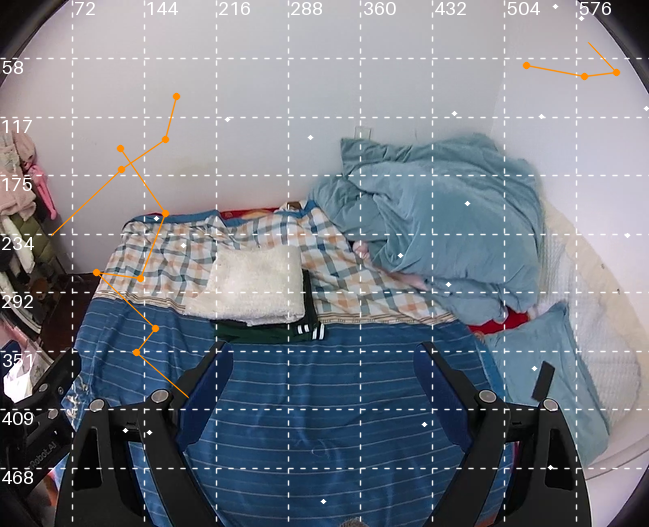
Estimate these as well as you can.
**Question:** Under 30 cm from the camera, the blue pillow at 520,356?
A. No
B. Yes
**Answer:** A

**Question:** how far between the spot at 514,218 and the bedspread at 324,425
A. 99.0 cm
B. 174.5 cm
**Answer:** A

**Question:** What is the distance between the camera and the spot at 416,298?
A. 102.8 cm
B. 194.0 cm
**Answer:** A

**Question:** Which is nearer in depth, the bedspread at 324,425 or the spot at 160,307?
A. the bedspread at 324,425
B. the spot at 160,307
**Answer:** A

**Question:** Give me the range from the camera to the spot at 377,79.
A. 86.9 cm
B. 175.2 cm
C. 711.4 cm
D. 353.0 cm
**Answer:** A

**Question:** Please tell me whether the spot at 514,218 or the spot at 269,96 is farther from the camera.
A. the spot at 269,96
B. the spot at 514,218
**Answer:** A

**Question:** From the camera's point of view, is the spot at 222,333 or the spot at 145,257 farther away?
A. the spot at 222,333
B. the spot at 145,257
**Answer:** B

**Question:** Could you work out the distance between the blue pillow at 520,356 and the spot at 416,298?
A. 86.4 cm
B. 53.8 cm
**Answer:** B

